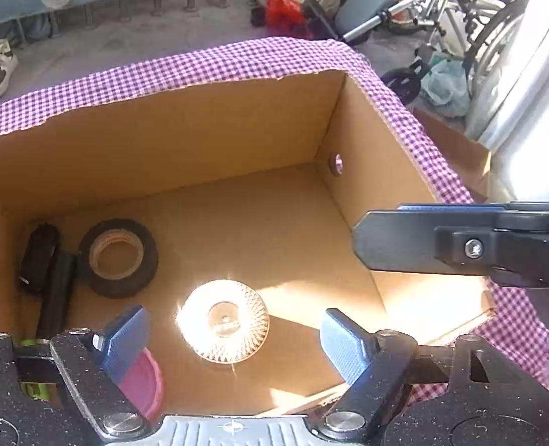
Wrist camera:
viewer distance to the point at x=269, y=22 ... 1228 millimeters
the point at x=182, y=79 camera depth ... 408 millimeters
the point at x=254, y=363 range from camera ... 259 millimeters
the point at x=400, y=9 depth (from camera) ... 838 millimeters
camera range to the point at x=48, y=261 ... 256 millimeters
